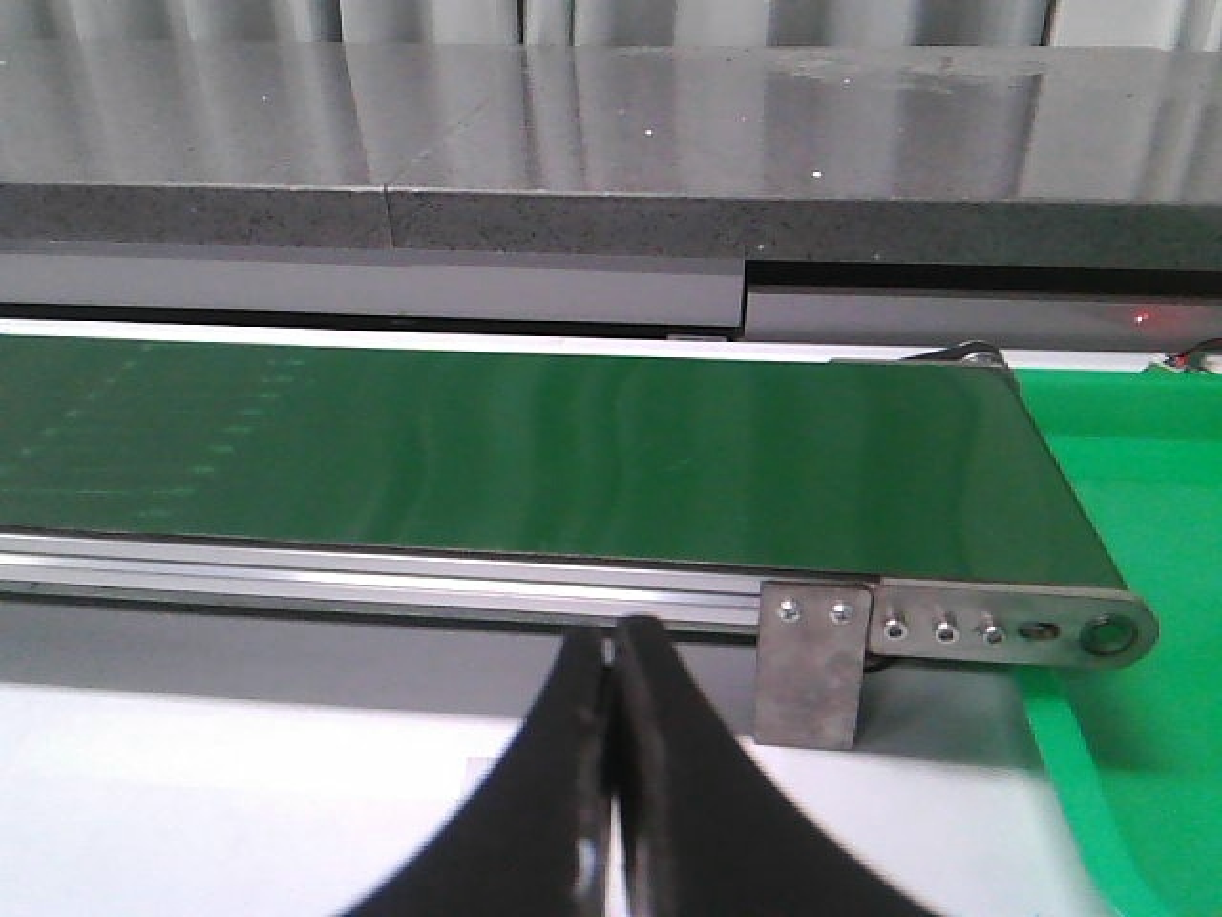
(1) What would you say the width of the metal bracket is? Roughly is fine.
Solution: ~3 cm.
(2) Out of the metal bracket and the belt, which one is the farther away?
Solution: The belt.
